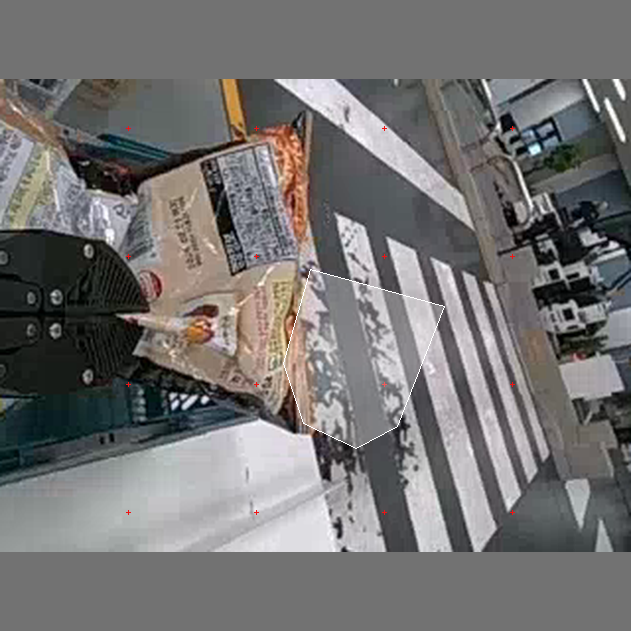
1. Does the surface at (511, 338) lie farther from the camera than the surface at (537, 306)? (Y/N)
N
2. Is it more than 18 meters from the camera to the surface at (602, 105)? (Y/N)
N
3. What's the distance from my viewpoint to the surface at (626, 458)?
12.52 meters
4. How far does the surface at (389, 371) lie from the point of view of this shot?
2.63 meters
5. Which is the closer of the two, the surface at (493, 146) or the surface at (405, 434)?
the surface at (405, 434)
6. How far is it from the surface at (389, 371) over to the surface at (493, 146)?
5.64 meters
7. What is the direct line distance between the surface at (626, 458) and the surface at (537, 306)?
7.58 meters
